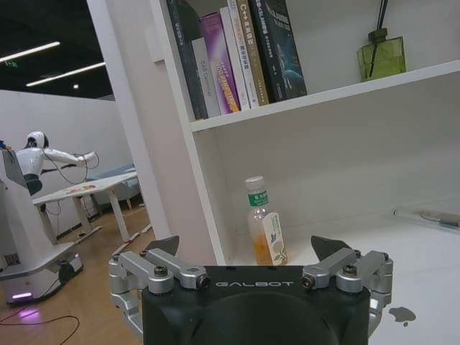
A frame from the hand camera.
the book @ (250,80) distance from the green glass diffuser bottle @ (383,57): 13.5in
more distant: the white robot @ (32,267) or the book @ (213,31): the white robot
